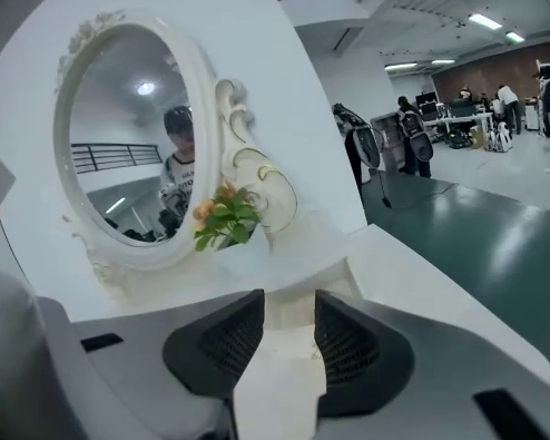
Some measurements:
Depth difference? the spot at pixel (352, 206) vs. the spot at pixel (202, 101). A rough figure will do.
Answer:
5in.
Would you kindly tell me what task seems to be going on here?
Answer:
A gripper is being positioned over the white furniture, but the exact task isn't clear.
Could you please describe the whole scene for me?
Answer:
A gripper with two dark, textured fingers is held over a white vanity with an ornate oval mirror, which reflects a person. Orange flowers with green leaves sit beside the mirror. Behind it is a dark green surface and a bright, office-like room with several people and equipment.
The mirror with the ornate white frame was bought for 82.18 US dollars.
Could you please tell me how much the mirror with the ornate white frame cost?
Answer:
82.18 US dollars
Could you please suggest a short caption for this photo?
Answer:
A two-fingered gripper reaches over a white vanity with an ornate mirror in a busy workspace.
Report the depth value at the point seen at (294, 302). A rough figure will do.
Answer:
10in.
